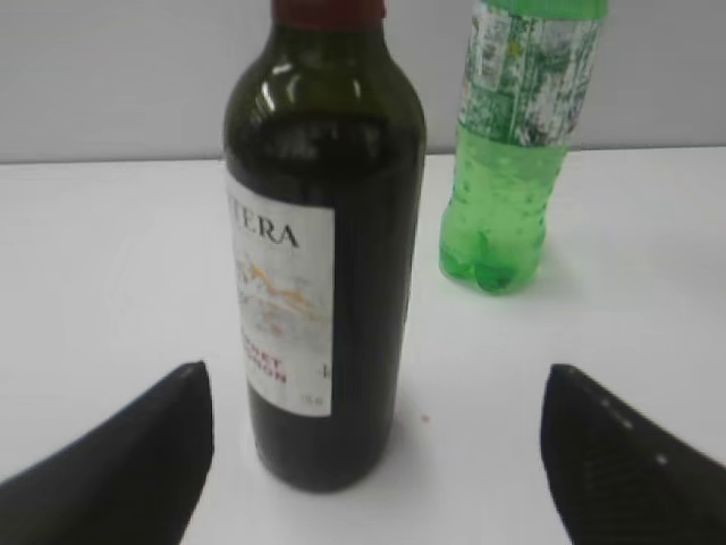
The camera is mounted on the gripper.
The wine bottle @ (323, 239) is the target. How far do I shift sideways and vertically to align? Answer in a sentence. Move 14 millimeters left and 24 millimeters up to align with the wine bottle @ (323, 239).
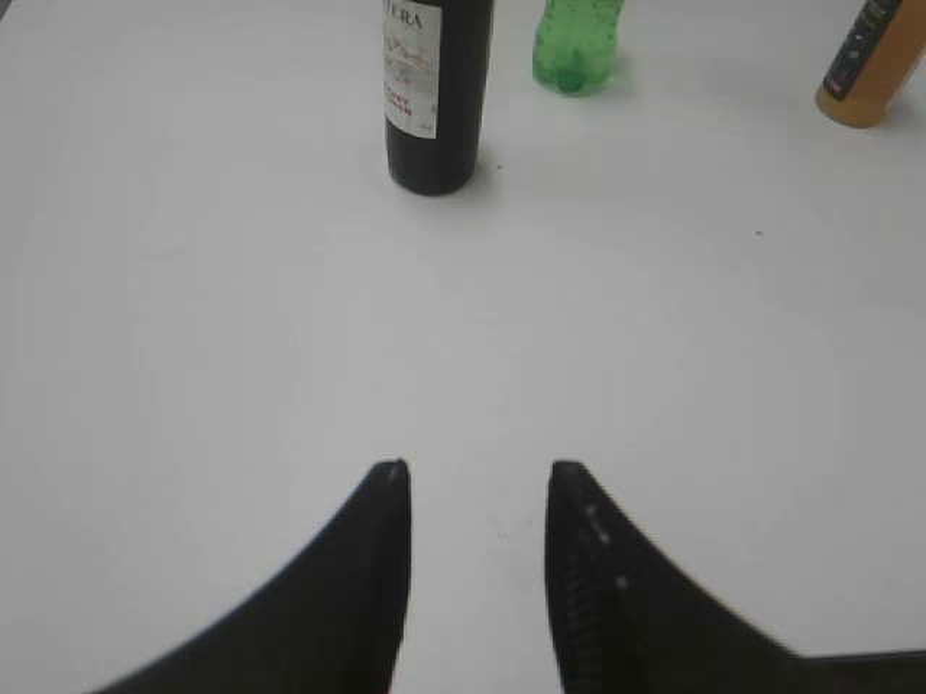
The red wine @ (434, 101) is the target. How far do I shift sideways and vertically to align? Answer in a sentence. Move 23 millimeters left and 50 millimeters up to align with the red wine @ (434, 101).
